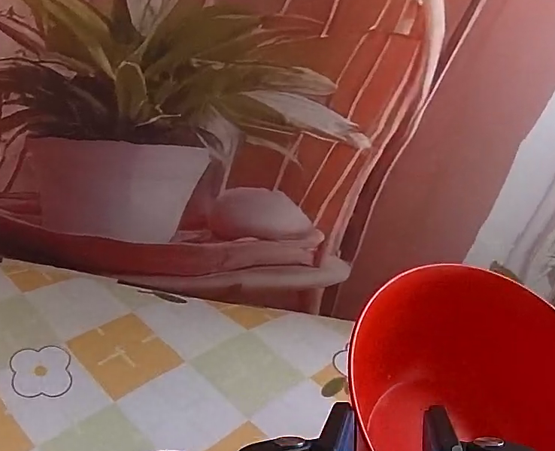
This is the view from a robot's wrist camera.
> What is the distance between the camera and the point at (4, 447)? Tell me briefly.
The camera is 273 mm from the point at (4, 447).
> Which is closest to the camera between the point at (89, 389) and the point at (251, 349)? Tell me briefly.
That's the point at (89, 389).
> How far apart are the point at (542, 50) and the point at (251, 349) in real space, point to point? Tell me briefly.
Around 325 mm, point to point.
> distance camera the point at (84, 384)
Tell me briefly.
Depth: 322 mm.
